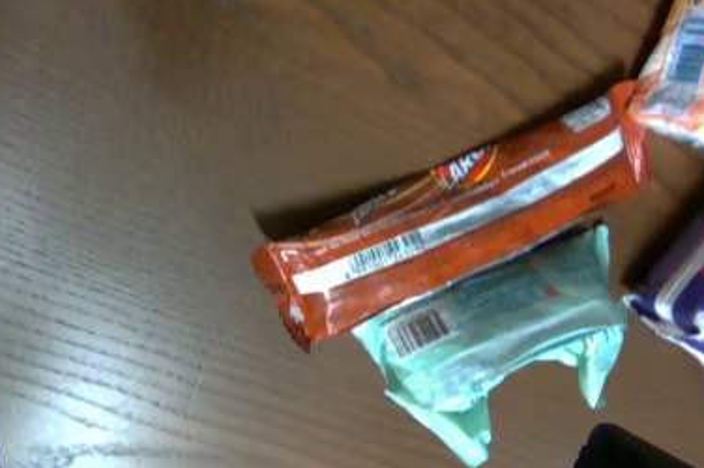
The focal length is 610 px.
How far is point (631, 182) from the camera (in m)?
0.257
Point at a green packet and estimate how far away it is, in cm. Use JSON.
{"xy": [530, 313], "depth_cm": 24.4}
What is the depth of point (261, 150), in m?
0.239
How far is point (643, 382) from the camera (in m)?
0.324
